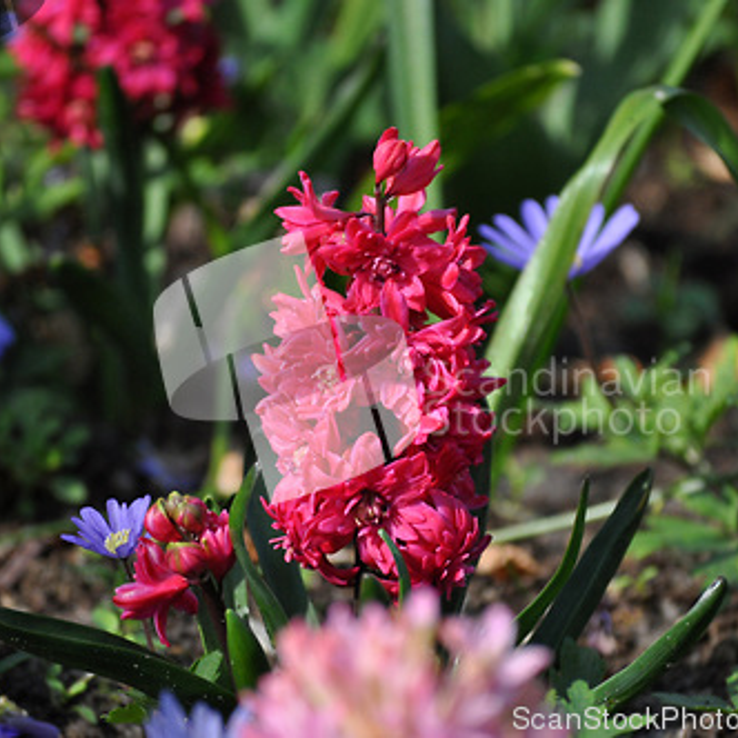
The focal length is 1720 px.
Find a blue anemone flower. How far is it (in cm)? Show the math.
Location: (536, 225)
Edge pixels: (483, 236), (636, 223)
Size in pixels = √((636 − 483)² + (236 − 223)²) = 154 px
Physical size ≈ 5.0 cm
Distance from the camera = focal length × physical size ÷ size in pixels = 1720 × 5.0 ÷ 154 = 55.8 cm
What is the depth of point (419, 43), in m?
0.648
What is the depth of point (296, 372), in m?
0.408
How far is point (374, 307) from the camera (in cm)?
40.8
